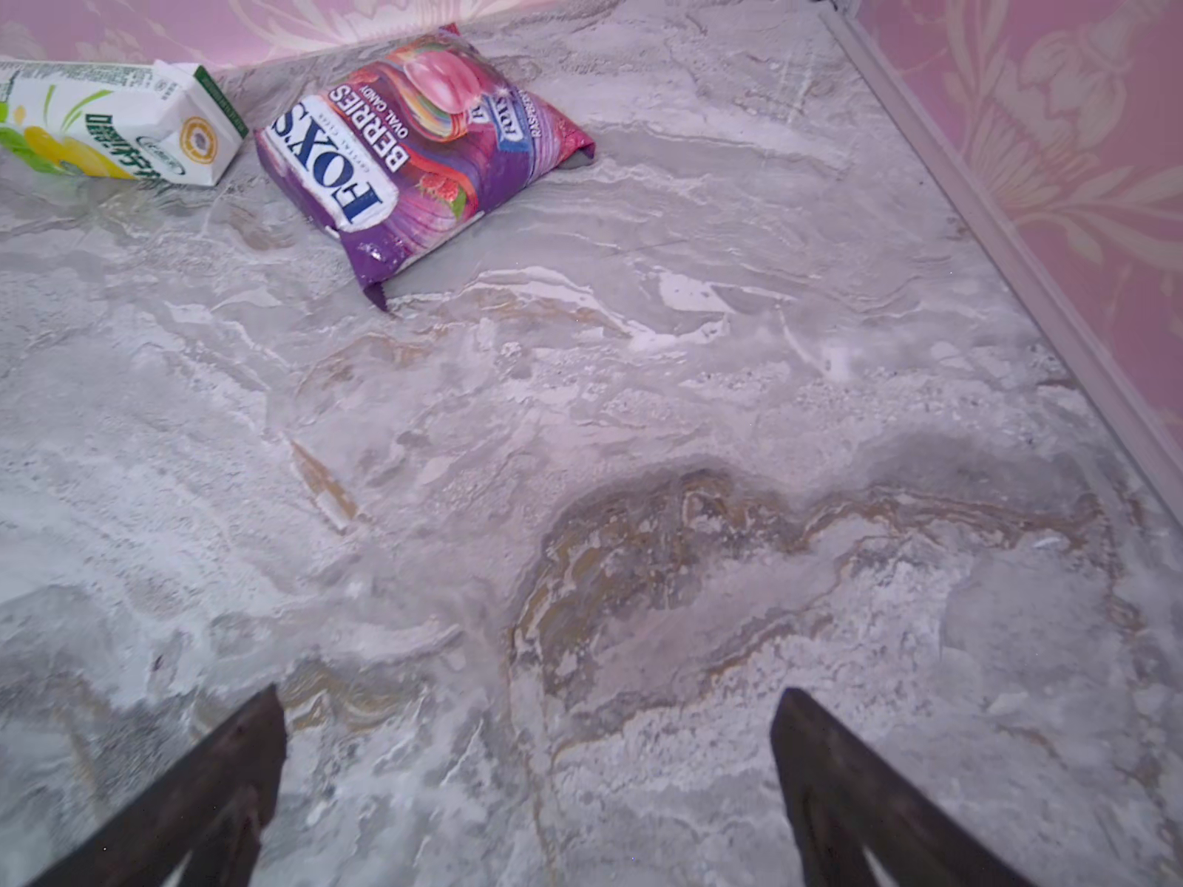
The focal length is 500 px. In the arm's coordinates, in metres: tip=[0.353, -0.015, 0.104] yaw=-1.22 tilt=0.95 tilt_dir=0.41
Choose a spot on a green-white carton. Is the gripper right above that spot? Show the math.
Green-white carton: pixel (103, 123)
Going straight down, the gripper lands at: (545, 717)
Error right in the picture ≈ -0.231 m
Error up in the picture ≈ 0.262 m
Picture right, in the arm's axes = (cos(yaw), sin(yaw)) = (cos(-1.22), sin(-1.22)) = (0.344, -0.939)
Picture up, in the arm's axes = (-sin(yaw), cos(yaw)) = (0.939, 0.344)
Move = error right × picture right + error up × picture up = -0.231 × (0.344, -0.939) + 0.262 × (0.939, 0.344) = (0.167, 0.307) m
Target = tip + move = (0.353, -0.015) + (0.167, 0.307) = (0.520, 0.292) m
Length of the move = √(0.167² + 0.307²) = 0.349 m
Lined up (within 0.02 m)? 0.349 ≥ 0.02, so no
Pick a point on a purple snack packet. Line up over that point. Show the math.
Purple snack packet: pixel (417, 154)
Going straight down, the gripper lands at: (545, 717)
Error right in the picture ≈ -0.058 m
Error up in the picture ≈ 0.234 m
Picture right, in the arm's axes = (cos(yaw), sin(yaw)) = (cos(-1.22), sin(-1.22)) = (0.344, -0.939)
Picture up, in the arm's axes = (-sin(yaw), cos(yaw)) = (0.939, 0.344)
Move = error right × picture right + error up × picture up = -0.058 × (0.344, -0.939) + 0.234 × (0.939, 0.344) = (0.200, 0.135) m
Target = tip + move = (0.353, -0.015) + (0.200, 0.135) = (0.553, 0.120) m
Length of the move = √(0.200² + 0.135²) = 0.241 m
Already lined up (within 0.02 m)? 0.241 ≥ 0.02, so no
